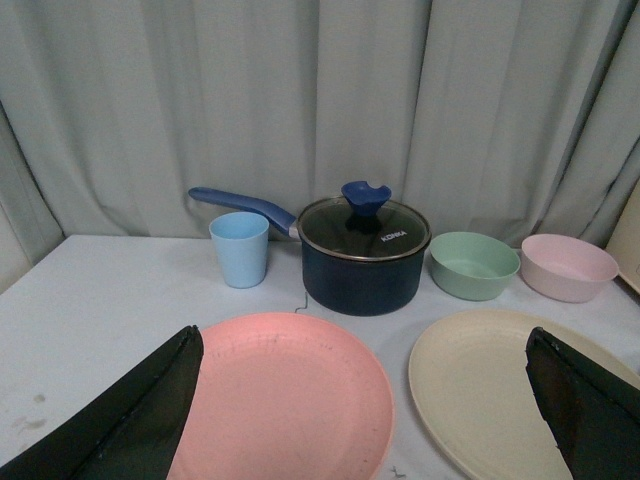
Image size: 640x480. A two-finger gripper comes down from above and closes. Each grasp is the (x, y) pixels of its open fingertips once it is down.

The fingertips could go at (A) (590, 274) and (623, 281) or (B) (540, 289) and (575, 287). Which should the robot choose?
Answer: A

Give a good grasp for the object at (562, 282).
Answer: [[582, 268], [628, 279]]

